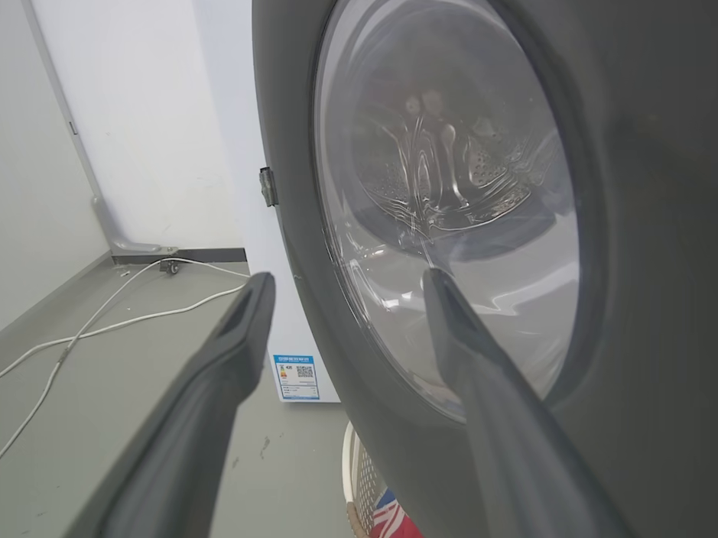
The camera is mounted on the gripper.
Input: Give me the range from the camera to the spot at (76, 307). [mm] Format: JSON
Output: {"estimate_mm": 1089}
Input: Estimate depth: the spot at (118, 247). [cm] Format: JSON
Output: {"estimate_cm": 121.6}
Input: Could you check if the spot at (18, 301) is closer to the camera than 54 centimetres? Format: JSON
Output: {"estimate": false}
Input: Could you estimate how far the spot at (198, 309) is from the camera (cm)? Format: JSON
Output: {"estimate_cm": 103.9}
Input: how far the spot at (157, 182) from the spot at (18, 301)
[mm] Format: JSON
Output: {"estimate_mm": 469}
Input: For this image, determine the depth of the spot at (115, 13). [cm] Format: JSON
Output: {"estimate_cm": 89.3}
